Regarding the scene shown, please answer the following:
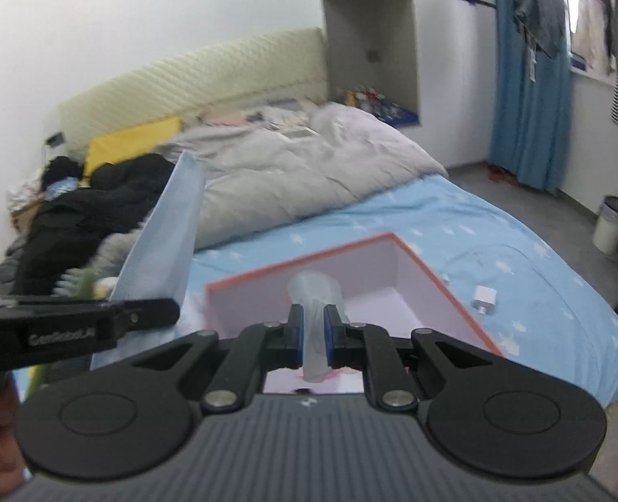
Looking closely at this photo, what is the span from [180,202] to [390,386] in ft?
0.63

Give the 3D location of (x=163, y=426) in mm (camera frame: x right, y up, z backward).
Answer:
(-27, -33, -45)

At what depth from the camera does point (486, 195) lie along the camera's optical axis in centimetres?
174.8

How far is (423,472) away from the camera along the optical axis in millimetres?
37

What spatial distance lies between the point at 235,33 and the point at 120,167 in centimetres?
120.8

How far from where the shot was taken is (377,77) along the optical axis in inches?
72.26

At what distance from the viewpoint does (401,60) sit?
5.128 feet

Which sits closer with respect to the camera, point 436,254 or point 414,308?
point 414,308

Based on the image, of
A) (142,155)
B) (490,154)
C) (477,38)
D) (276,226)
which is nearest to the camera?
(276,226)

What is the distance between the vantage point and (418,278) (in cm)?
42.1

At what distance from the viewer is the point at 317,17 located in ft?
5.07

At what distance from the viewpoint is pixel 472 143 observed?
188.0cm

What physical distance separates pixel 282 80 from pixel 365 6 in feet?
2.60

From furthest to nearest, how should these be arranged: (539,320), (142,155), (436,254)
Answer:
1. (142,155)
2. (436,254)
3. (539,320)

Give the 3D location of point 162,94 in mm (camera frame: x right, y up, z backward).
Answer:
(-910, 956, -1526)

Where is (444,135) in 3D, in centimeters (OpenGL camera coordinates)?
(90.8, 76.5, -177.3)

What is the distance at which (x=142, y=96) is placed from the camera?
149.1 cm

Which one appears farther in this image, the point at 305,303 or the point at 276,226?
the point at 276,226

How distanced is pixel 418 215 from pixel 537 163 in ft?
5.40

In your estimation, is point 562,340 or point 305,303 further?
point 562,340

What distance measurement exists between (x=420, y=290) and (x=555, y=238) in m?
1.58

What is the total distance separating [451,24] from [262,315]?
193.8 centimetres

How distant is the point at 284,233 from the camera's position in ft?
2.29
